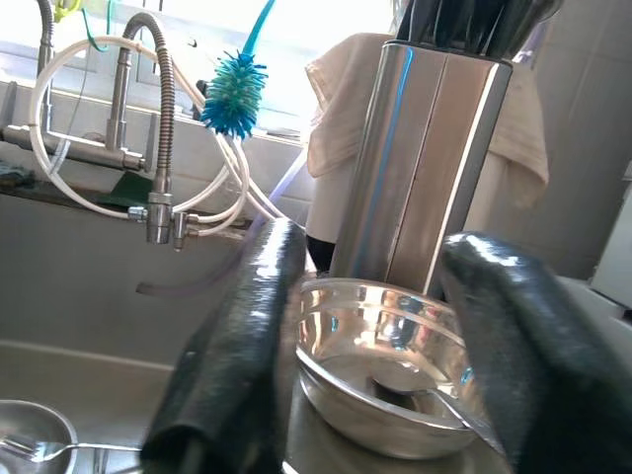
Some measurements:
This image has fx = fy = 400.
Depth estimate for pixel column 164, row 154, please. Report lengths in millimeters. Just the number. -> 402
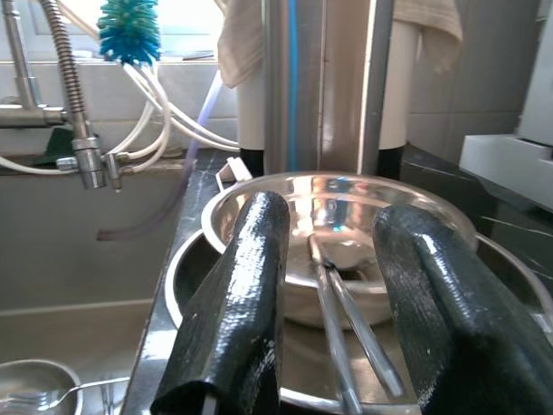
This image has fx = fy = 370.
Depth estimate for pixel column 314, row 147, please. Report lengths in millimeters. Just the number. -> 320
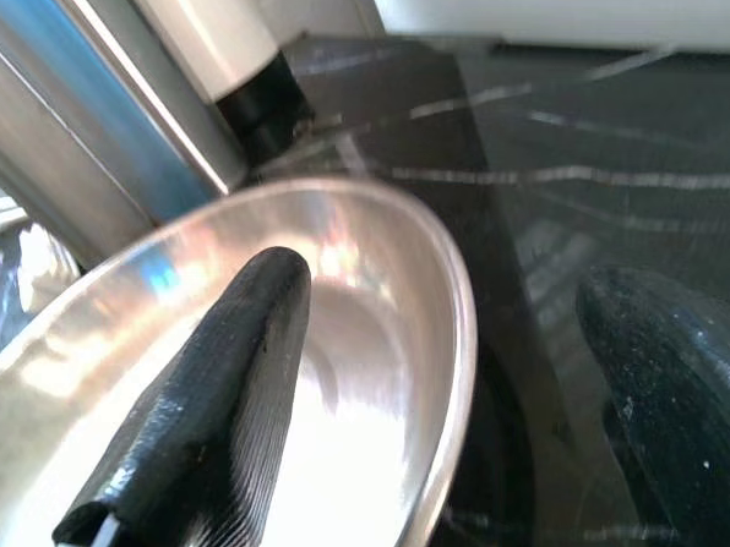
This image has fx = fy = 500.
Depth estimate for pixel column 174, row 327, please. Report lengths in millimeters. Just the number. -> 200
